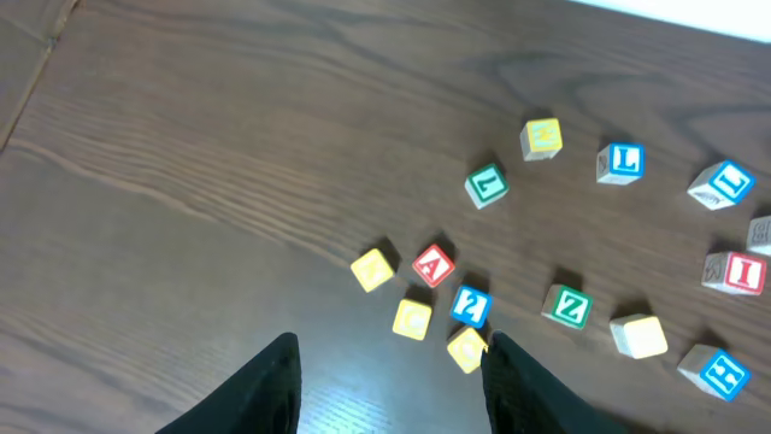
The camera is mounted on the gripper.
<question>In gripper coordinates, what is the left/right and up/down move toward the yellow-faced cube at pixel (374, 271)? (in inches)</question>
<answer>left: 0.5 inches, down: 5.3 inches</answer>
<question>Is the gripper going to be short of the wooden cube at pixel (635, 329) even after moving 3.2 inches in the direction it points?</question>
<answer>yes</answer>
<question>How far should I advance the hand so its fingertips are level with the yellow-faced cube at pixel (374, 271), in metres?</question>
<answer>0.237 metres</answer>
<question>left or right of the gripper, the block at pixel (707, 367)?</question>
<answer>right</answer>
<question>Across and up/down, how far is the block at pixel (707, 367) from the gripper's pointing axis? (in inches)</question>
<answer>right: 10.6 inches, down: 7.2 inches</answer>
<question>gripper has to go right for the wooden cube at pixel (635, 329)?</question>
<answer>yes</answer>
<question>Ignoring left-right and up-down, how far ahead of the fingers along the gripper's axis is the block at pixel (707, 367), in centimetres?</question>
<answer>16.7 centimetres</answer>
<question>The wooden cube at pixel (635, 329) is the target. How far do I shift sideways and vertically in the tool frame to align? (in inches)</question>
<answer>right: 8.4 inches, down: 6.4 inches</answer>
